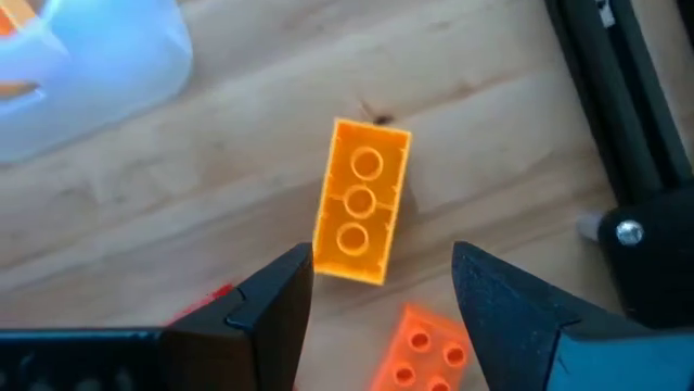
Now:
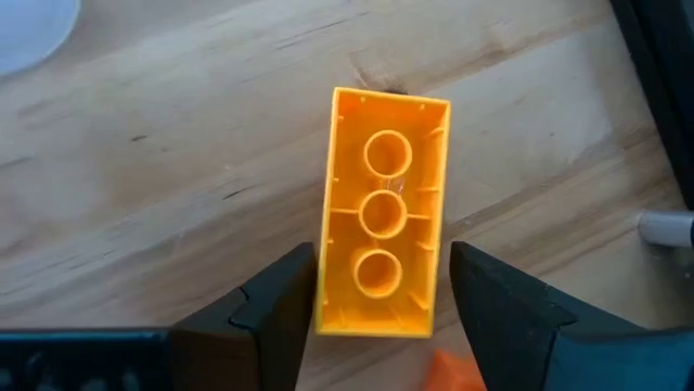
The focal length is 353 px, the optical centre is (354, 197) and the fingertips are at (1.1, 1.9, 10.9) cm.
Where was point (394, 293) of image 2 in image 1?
[363, 254]
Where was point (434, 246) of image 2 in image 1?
[390, 226]
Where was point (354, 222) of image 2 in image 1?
[341, 205]
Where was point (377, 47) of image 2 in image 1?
[376, 85]
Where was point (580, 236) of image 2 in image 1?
[526, 228]
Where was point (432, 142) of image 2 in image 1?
[397, 158]
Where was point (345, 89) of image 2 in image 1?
[343, 121]
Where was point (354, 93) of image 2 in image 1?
[348, 124]
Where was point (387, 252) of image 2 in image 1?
[361, 227]
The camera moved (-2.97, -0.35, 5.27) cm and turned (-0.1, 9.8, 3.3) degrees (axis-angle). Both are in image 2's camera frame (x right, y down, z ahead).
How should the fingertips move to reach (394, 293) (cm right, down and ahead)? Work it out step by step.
Same point in image 1: (363, 254)
Lens distortion: small
Without the rotation = (363, 254) rotated by (0.1, -9.8, -3.3) degrees = (306, 255)
Disparity in x = 306 - 394 = -88 px
Pixels from centre = 306 - 354 = -48 px
Depth = (focal length * move right - pixels from centre * move ahead) / disparity = (353 * (-2.97) - (-48) * 5.27) / (-88) = (-1048.41 - (-252.96)) / (-88) = -795.45 / (-88) = 9.0 cm
Right of the camera = (x - centre x) * depth / focal length = (394 - 354) * 9.0 / 353 = 1.0 cm
Down from the camera = (y - centre y) * depth / focal length = (293 - 197) * 9.0 / 353 = 2.4 cm
Offset = (right, down, depth) - fingertips = (1.0, 2.4, 9.0) - (1.1, 1.9, 10.9) = (-0.1, 0.5, -1.9) cm
Would the fingertips close on that exact spot? yes
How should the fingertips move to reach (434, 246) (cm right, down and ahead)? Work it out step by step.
Same point in image 1: (390, 226)
Lens distortion: small
Without the rotation = (390, 226) rotated by (0.1, -9.8, -3.3) degrees = (331, 225)
Disparity in x = 331 - 434 = -103 px
Pixels from centre = 331 - 354 = -23 px
Depth = (focal length * move right - pixels from centre * move ahead) / disparity = (353 * (-2.97) - (-23) * 5.27) / (-103) = (-1048.41 - (-121.21)) / (-103) = -927.2 / (-103) = 9.0 cm
Right of the camera = (x - centre x) * depth / focal length = (434 - 354) * 9.0 / 353 = 2.0 cm
Down from the camera = (y - centre y) * depth / focal length = (246 - 197) * 9.0 / 353 = 1.2 cm
Offset = (right, down, depth) - fingertips = (2.0, 1.2, 9.0) - (1.1, 1.9, 10.9) = (0.9, -0.7, -1.9) cm
Would the fingertips close on that exact spot? maybe
